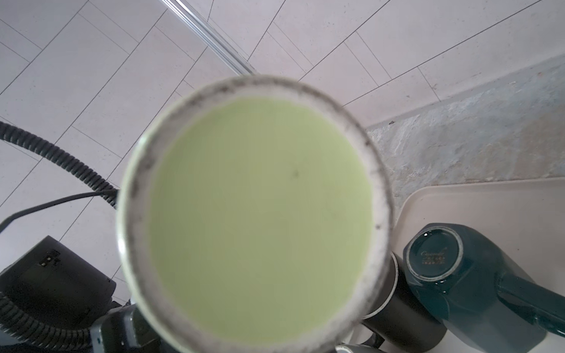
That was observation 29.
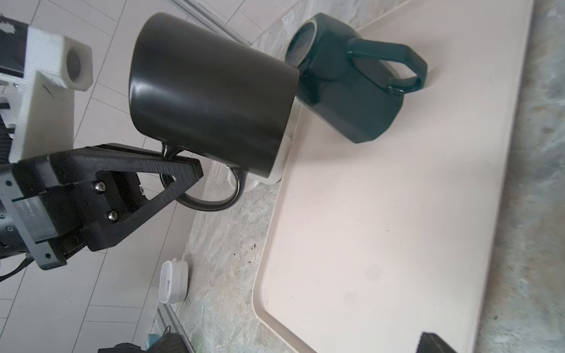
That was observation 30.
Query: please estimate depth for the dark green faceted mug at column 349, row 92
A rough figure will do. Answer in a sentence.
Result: The depth is 25 cm.
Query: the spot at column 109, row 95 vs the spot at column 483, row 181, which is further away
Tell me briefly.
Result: Farther: the spot at column 109, row 95
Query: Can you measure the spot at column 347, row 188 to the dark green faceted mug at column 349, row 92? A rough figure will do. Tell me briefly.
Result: approx 10 cm
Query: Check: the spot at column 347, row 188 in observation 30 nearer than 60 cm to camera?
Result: yes
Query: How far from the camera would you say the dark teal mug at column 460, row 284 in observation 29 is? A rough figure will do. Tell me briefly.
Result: Around 18 cm.
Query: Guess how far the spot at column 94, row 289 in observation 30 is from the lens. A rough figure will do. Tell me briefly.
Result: About 66 cm from the camera.
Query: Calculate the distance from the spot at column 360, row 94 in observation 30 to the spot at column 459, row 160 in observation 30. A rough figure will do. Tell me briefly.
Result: Somewhere around 10 cm.
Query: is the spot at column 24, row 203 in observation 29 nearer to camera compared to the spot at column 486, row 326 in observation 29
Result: no
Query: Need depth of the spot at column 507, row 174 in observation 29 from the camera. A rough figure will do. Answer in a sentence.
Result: I'd say 31 cm.
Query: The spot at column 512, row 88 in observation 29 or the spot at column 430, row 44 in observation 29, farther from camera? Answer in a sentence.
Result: I'd go with the spot at column 430, row 44 in observation 29.
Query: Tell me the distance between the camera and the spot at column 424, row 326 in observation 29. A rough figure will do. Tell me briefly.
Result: About 24 cm.
